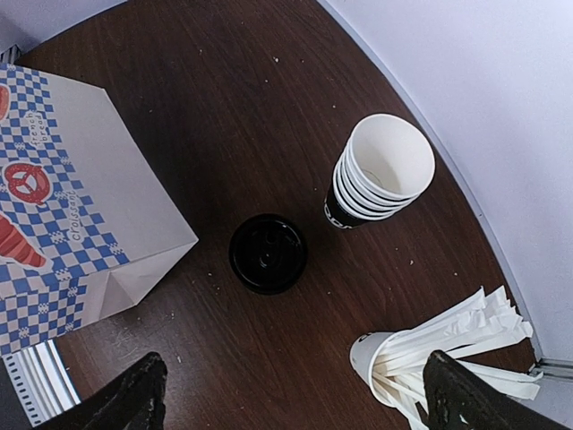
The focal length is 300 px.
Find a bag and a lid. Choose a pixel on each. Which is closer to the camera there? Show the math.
Bag: pixel (92, 228), depth ≈ 21.7 cm
Lid: pixel (267, 250), depth ≈ 35.5 cm
Compare the depths: 21.7 < 35.5
Closer: bag
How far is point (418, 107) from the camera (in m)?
0.523
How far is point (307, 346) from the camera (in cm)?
38.1
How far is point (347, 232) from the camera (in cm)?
43.0
